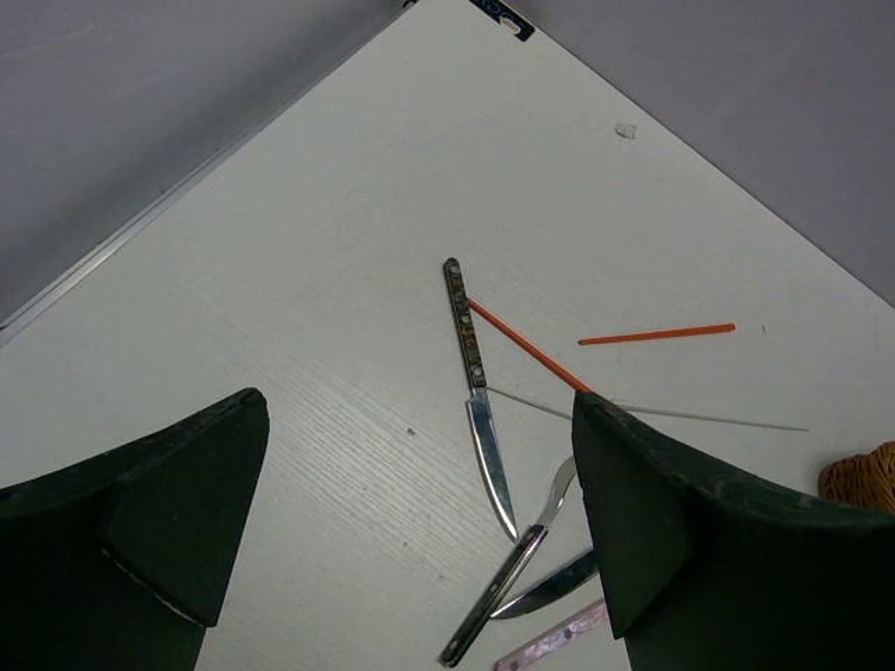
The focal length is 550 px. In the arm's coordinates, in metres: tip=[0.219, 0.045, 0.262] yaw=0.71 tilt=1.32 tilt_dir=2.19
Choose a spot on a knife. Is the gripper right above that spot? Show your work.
Knife: at (477, 406)
Going straight down, the gripper lands at: (299, 509)
Gap right in the image ≈ 0.130 m
Gap up in the image ≈ 0.085 m
Image right, in the arm's axes = (cos(yaw), sin(yaw)) = (cos(0.71), sin(0.71)) = (0.758, 0.652)
Image up, in the arm's axes = (-sin(yaw), cos(yaw)) = (-0.652, 0.758)
Move = gap right × image right + gap up × image up = 0.130 × (0.758, 0.652) + 0.085 × (-0.652, 0.758) = (0.043, 0.149) m
Target = tip + move = (0.219, 0.045) + (0.043, 0.149) = (0.262, 0.194) m
Distance to move = √(0.043² + 0.149²) = 0.155 m
Lined up (within 0.02 m)? 0.155 ≥ 0.02, so no
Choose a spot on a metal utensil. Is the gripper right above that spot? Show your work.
Metal utensil: at (529, 541)
Going straight down, the gripper lands at: (299, 509)
Gap right in the image ≈ 0.169 m
Gap up in the image ≈ -0.016 m
Image right, in the arm's axes = (cos(yaw), sin(yaw)) = (cos(0.71), sin(0.71)) = (0.758, 0.652)
Image up, in the arm's axes = (-sin(yaw), cos(yaw)) = (-0.652, 0.758)
Move = gap right × image right + gap up × image up = 0.169 × (0.758, 0.652) + (-0.016) × (-0.652, 0.758) = (0.139, 0.098) m
Target = tip + move = (0.219, 0.045) + (0.139, 0.098) = (0.358, 0.143) m
Distance to move = √(0.139² + 0.098²) = 0.170 m
Lined up (within 0.02 m)? 0.170 ≥ 0.02, so no
